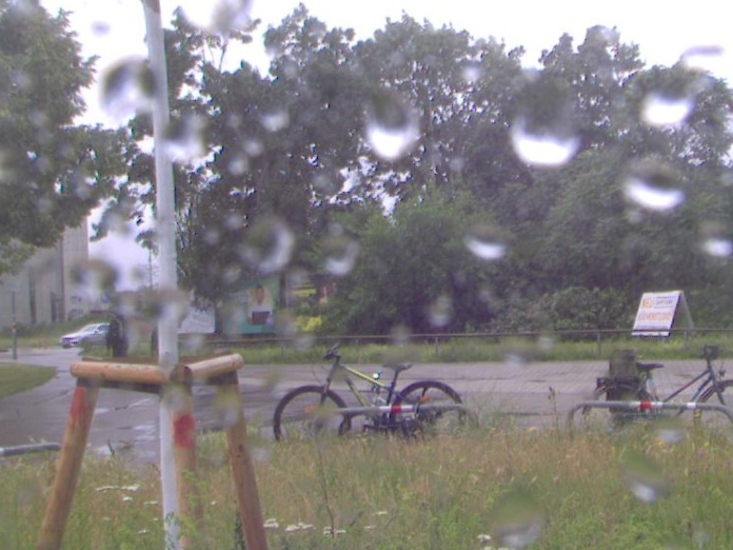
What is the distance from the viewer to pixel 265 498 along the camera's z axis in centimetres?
635

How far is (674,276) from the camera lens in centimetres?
4088

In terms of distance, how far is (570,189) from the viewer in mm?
46180

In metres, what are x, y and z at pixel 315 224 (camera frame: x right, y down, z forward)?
(-2.32, -2.24, 49.79)

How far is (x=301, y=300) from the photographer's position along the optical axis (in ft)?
141

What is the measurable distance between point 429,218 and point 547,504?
34.7 metres

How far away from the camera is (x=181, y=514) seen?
21.0ft

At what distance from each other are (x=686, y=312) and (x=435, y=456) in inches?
1106

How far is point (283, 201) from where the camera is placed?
48504 millimetres

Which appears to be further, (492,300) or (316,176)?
(316,176)

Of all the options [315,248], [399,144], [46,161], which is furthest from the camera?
[399,144]

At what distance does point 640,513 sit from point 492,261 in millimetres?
38668

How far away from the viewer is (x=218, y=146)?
168 ft

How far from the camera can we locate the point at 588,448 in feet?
24.5

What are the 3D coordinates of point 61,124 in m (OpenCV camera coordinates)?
(-7.84, -3.70, 27.74)

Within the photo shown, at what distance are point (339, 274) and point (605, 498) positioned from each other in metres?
36.5

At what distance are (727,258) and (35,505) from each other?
34.9 metres

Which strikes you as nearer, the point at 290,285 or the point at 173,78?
the point at 173,78

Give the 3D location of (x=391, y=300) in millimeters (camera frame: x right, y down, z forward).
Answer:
(1115, 1078, 43997)

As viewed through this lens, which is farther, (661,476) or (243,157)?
(243,157)

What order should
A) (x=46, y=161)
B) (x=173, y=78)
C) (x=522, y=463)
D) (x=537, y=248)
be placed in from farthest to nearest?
(x=537, y=248) > (x=46, y=161) > (x=522, y=463) > (x=173, y=78)

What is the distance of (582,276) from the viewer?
41885 millimetres

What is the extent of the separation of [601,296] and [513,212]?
13.7 meters
